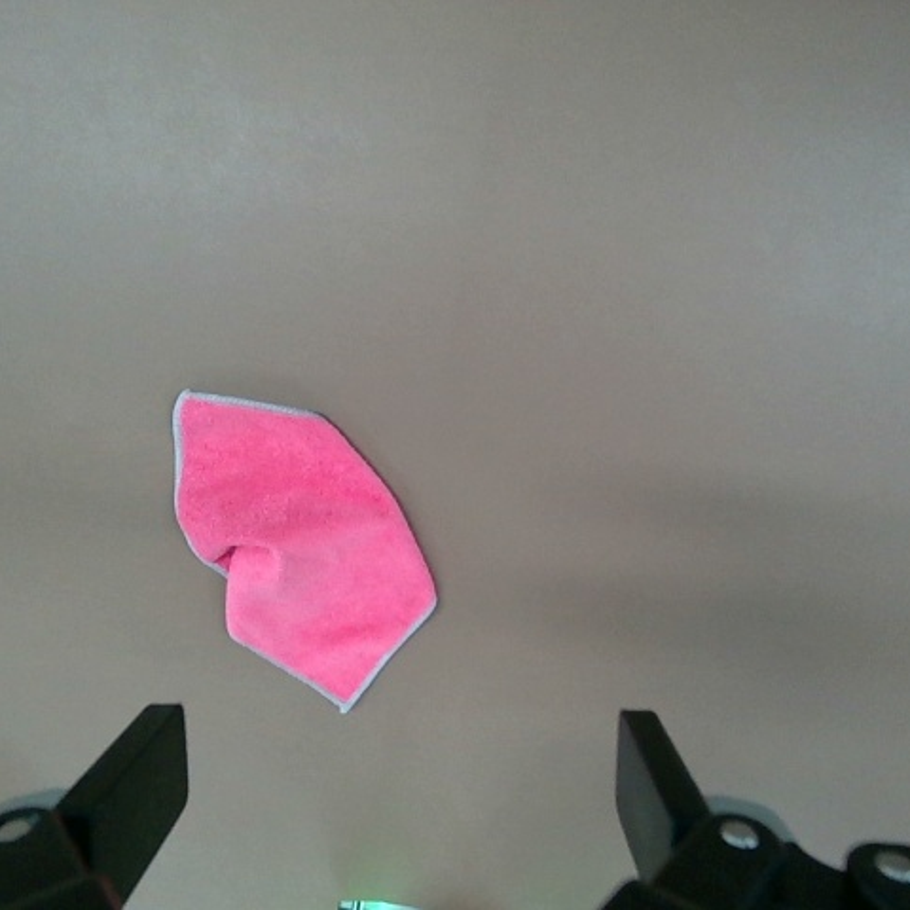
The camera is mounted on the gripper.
How far apart sideways are the gripper tips and the pink cloth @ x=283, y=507, and in what direction?
1: left 4.6 inches
2: right 4.6 inches
1
After going 9 inches forward, am I still short of the pink cloth?
1: No
2: Yes
2
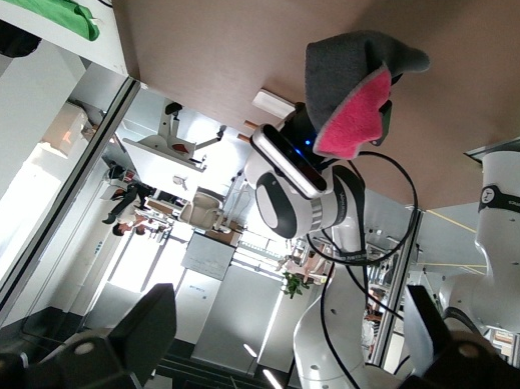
How far apart sideways are the gripper tips and the pink cloth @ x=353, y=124, and in what direction?
1: left 2.0 inches
2: right 2.0 inches
2
After going 20 inches forward, am I still short of the pink cloth?
1: No
2: Yes
1
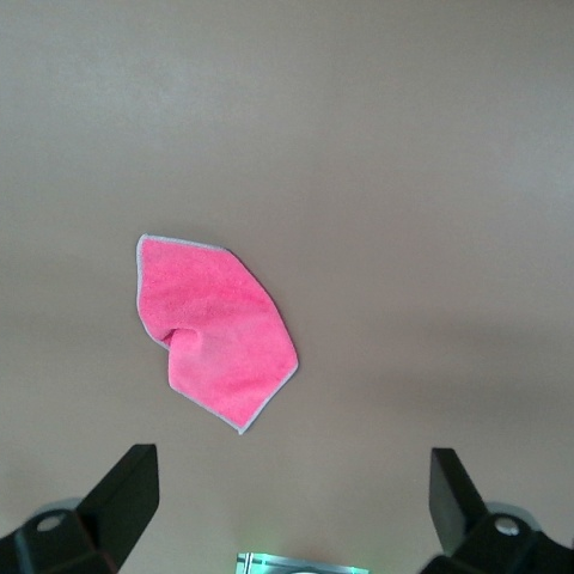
How far apart sideways are the gripper tips and the pink cloth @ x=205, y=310, and in what direction?
1: right 5.5 inches
2: left 5.5 inches
2
After going 30 inches forward, am I still short of the pink cloth?
1: No
2: Yes
1
